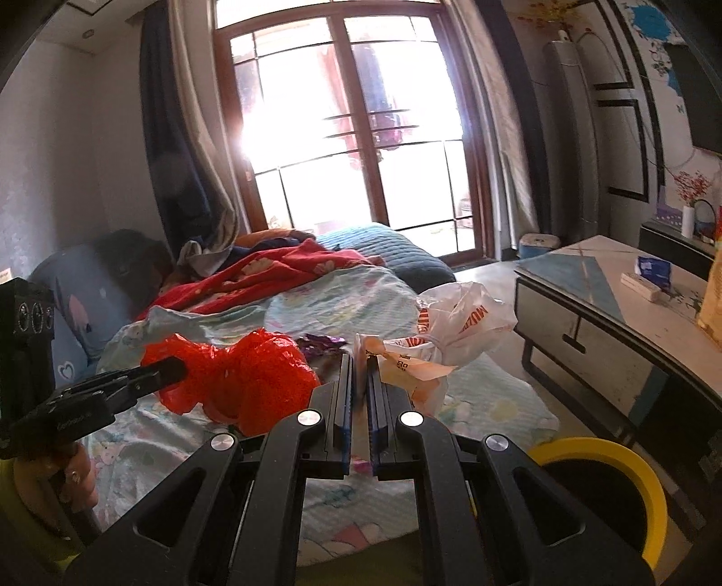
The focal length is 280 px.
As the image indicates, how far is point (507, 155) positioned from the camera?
154.1 cm

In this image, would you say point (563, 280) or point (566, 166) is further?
point (566, 166)

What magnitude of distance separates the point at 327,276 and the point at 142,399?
0.496 meters

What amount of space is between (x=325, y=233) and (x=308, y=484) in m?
1.704

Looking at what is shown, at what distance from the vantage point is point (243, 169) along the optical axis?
5.062 ft

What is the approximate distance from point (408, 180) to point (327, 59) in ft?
3.593

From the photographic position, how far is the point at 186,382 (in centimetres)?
16.0

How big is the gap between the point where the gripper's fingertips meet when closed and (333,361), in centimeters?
26.3

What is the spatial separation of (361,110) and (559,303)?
5.339 feet

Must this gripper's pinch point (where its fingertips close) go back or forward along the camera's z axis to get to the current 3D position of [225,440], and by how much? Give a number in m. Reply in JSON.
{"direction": "back", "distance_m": 0.064}

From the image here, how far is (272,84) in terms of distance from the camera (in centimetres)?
138.4

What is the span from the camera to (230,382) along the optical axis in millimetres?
158

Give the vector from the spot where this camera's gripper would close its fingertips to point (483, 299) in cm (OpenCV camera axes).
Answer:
(9.3, -3.4, 6.5)

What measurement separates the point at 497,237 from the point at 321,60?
186.3 centimetres

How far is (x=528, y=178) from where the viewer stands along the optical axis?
1517mm

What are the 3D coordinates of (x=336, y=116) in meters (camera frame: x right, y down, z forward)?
(-0.149, -1.205, 1.572)

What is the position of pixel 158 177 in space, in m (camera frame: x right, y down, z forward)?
(-1.109, -0.654, 1.126)

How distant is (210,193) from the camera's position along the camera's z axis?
1247mm

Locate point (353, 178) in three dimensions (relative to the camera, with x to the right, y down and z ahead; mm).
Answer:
(-38, -798, 1764)

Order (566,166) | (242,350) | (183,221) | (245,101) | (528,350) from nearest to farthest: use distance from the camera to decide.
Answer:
(242,350), (528,350), (183,221), (245,101), (566,166)

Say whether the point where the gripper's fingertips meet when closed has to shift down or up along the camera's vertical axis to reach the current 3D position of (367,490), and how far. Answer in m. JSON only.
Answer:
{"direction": "down", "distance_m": 0.135}

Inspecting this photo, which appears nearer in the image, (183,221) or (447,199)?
(183,221)

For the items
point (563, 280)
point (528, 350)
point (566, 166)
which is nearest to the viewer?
point (563, 280)

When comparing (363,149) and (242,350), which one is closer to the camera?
(242,350)

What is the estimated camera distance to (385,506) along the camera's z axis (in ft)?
0.612

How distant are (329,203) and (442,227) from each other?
2.875ft

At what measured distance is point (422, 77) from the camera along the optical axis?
152.2cm
